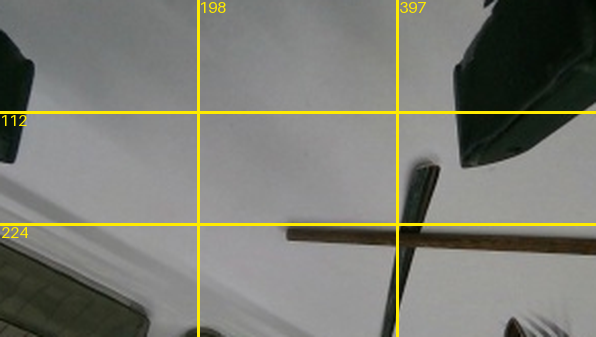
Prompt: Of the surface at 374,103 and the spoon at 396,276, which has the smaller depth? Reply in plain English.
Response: I'd say the surface at 374,103.

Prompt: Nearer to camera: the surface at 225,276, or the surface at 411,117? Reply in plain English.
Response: It's the surface at 411,117.

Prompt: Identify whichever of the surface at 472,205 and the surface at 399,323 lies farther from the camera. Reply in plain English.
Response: the surface at 399,323

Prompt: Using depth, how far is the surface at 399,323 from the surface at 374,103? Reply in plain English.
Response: Looks like 13.2 centimetres.

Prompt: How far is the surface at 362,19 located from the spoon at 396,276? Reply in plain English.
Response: Close to 12.2 centimetres.

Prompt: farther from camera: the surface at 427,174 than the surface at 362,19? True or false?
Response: true

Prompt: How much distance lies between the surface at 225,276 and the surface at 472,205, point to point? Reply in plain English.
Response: approx 11.2 centimetres

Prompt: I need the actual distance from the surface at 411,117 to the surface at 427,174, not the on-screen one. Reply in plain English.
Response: Looks like 2.6 centimetres.

